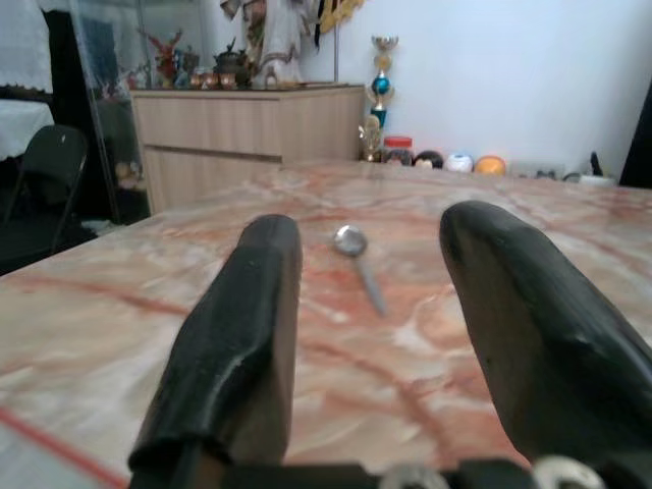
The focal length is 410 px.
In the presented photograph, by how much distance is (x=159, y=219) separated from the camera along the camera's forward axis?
64.7 centimetres

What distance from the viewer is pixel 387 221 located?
2.114 feet

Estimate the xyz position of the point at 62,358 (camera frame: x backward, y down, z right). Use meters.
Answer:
(-0.336, 0.094, -0.221)

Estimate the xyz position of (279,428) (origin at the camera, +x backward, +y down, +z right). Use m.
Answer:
(-0.078, 0.035, -0.010)

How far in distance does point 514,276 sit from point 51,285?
505 millimetres

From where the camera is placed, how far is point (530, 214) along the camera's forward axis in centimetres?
69.2

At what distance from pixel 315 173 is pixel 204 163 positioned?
0.498 meters

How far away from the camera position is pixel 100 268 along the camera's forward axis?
1.590 feet

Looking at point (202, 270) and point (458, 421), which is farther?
point (202, 270)

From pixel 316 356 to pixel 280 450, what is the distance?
0.268 meters

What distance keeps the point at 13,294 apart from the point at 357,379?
37.0cm

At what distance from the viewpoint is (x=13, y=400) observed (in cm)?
29.4

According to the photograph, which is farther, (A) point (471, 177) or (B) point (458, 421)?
(A) point (471, 177)

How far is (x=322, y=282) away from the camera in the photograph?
0.457 metres

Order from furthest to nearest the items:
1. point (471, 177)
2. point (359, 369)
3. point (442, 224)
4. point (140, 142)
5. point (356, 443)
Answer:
point (140, 142) > point (471, 177) > point (359, 369) > point (356, 443) > point (442, 224)

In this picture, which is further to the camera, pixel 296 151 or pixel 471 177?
pixel 296 151

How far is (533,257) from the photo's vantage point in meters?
0.071

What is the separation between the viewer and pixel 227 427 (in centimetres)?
6.2

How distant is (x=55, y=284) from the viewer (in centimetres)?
44.7

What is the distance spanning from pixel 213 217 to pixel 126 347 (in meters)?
0.337

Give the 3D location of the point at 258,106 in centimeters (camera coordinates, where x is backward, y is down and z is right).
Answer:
(-112.0, -36.7, -20.2)

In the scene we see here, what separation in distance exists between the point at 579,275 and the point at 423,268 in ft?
1.407

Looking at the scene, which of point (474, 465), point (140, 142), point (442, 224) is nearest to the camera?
point (474, 465)
